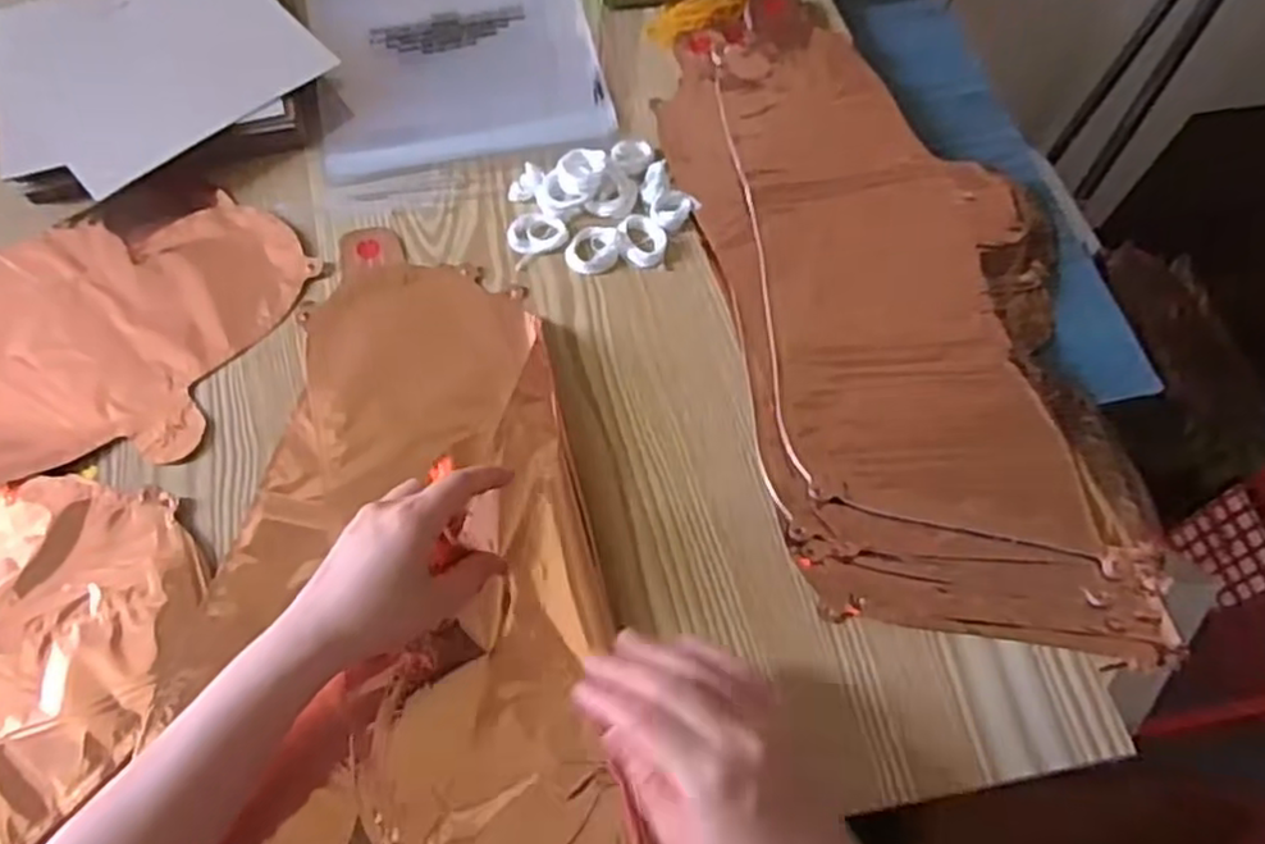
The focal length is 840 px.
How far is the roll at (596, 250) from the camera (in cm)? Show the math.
Opposite edges: (564, 251), (621, 251)
Actual size: about 3.6 cm
Size in the image = 621 - 564 = 57 px
Distance from the camera = focal length * actual size / size in the image = 840 * 3.6 / 57 = 53.1 cm
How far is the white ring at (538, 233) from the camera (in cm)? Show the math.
Opposite edges: (506, 233), (570, 233)
Actual size: about 4.1 cm
Size in the image = 570 - 506 = 64 px
Distance from the camera = focal length * actual size / size in the image = 840 * 4.1 / 64 = 53.8 cm
